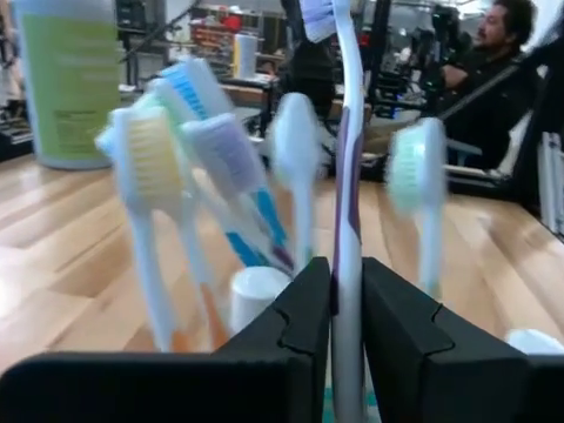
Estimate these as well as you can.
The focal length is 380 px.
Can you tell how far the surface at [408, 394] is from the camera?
approx. 0.066 metres
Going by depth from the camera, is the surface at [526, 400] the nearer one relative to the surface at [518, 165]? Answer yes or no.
yes
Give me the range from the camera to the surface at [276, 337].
approx. 0.063 metres
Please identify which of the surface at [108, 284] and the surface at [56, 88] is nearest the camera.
the surface at [108, 284]
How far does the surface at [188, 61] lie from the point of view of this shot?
approx. 0.164 metres
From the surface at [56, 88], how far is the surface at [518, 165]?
approx. 0.625 metres
